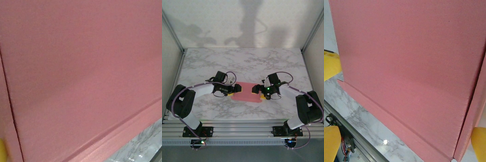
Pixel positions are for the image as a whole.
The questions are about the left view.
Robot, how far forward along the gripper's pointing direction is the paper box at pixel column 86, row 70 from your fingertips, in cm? 4.1
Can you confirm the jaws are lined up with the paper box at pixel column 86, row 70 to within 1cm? no
